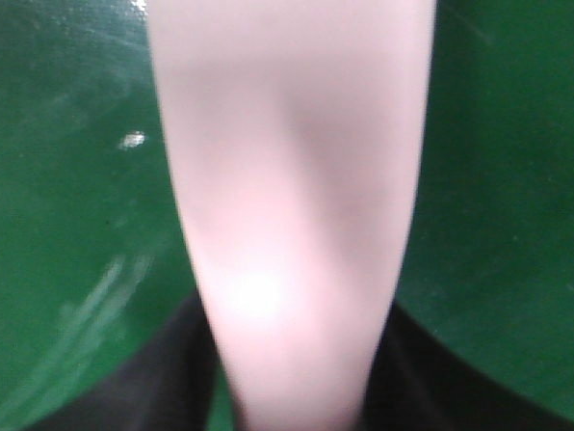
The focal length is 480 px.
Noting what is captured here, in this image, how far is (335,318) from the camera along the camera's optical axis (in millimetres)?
83

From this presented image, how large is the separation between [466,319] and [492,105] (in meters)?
0.068

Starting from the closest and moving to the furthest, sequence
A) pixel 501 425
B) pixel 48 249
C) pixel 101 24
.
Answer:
1. pixel 501 425
2. pixel 101 24
3. pixel 48 249

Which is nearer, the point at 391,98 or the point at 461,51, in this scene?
the point at 391,98

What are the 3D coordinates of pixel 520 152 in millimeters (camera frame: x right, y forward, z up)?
(64, 131, 17)

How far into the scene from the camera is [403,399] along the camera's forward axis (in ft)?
0.308

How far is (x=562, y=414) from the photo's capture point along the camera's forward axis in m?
0.169

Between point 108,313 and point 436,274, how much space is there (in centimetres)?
10.7

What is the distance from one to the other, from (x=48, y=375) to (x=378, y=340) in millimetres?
125

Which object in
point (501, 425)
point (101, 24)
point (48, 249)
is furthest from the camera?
point (48, 249)

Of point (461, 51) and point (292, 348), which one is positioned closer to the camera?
point (292, 348)

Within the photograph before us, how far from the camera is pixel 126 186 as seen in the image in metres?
0.140

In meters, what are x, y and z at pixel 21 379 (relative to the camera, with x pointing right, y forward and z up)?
(-0.095, 0.173, -0.059)

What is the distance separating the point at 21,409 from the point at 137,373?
0.423 ft

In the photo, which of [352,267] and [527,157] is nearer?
[352,267]

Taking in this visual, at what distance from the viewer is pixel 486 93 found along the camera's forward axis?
125 millimetres

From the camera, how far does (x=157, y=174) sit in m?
0.138

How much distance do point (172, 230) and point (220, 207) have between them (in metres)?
0.071

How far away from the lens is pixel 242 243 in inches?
3.13

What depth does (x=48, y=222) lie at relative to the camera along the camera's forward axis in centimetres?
14.6

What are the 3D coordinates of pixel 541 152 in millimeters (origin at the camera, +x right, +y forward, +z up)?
(69, 131, 17)

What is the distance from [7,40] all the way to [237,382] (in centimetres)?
10.6

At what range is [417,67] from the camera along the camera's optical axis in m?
0.084
